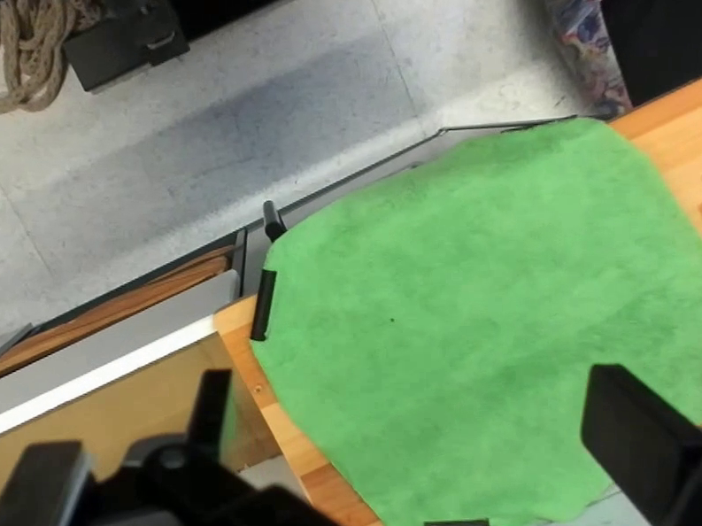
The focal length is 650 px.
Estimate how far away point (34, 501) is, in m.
0.100
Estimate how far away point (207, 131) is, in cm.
93.7
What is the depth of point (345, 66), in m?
0.910
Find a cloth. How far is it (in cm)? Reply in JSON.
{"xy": [505, 268], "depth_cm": 41.8}
